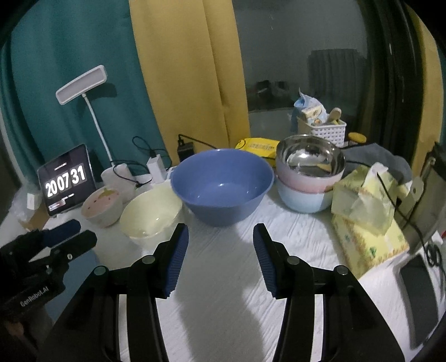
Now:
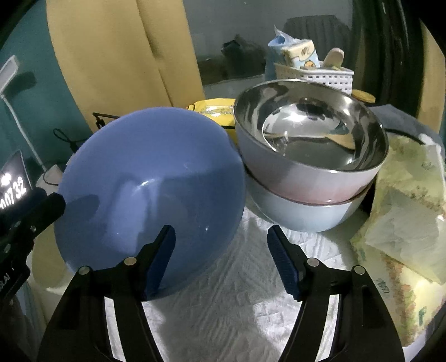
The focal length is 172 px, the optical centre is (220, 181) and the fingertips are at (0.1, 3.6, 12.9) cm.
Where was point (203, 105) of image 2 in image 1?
[251, 141]
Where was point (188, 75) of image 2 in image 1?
[242, 119]
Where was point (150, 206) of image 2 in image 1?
[218, 196]
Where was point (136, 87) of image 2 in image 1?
[207, 121]
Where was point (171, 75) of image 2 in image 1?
[231, 117]
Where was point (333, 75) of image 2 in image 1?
[331, 128]
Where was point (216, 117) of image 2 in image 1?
[260, 150]
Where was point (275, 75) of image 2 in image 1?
[297, 124]
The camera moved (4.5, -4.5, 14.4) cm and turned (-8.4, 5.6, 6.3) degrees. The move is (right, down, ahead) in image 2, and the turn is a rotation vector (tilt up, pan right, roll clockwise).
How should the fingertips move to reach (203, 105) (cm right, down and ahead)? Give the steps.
Match in image 1: (251, 141)
Lens distortion: too large to triangulate
Depth by eye ≈ 24.0 cm
Right of the camera ≈ -2.6 cm
Down from the camera ≈ -11.5 cm
Offset = (right, down, depth) - fingertips = (-2.6, -11.5, 24.0) - (0.1, 3.6, 12.9) = (-2.7, -15.1, 11.1) cm
Between the fingers? no
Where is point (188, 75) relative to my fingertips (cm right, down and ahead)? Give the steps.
Match in image 1: (242, 119)
Lens distortion: too large to triangulate
Depth by eye ≈ 22.6 cm
Right of the camera ≈ -5.1 cm
Down from the camera ≈ -16.4 cm
Offset = (right, down, depth) - fingertips = (-5.1, -16.4, 22.6) - (0.1, 3.6, 12.9) = (-5.2, -20.0, 9.7) cm
Between the fingers? no
